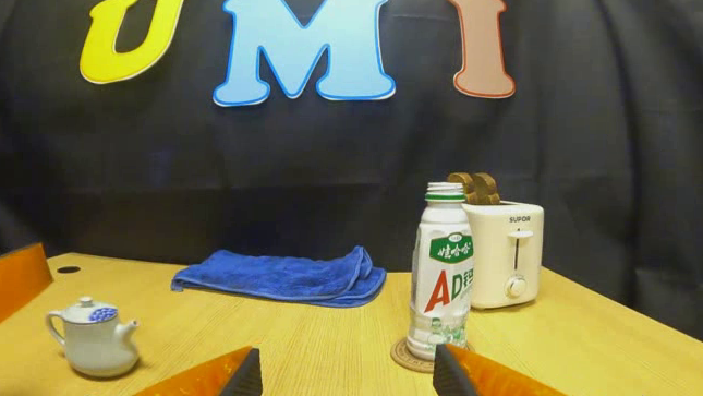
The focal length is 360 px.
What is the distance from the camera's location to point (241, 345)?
0.357 metres

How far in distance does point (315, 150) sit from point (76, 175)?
0.584 m

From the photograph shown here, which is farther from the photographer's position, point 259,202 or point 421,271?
point 259,202

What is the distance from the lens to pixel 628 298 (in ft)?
1.834

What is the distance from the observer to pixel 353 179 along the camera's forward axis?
659 mm

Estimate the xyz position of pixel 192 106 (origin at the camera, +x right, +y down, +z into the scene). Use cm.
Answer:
(-32.0, -21.1, 62.8)

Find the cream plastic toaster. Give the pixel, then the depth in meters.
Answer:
(507, 254), 0.437 meters

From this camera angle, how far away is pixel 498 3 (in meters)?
0.653

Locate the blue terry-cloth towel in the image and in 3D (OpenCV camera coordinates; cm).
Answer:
(280, 278), at (-11.4, 14.8, 54.0)

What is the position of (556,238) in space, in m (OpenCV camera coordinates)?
(0.459, 0.100, 0.677)

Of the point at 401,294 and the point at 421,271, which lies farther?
the point at 401,294

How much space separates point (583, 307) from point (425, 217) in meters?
0.350

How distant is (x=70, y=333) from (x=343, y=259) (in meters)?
0.491

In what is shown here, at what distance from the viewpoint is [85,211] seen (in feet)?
2.129

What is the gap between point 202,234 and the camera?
667 millimetres

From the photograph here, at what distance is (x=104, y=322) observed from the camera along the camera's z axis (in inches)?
9.17

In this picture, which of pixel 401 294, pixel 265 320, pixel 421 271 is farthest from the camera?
pixel 401 294

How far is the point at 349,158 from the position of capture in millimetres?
653

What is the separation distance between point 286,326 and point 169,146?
47.5cm

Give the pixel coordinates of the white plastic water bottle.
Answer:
(441, 272)

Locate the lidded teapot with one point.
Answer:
(95, 342)
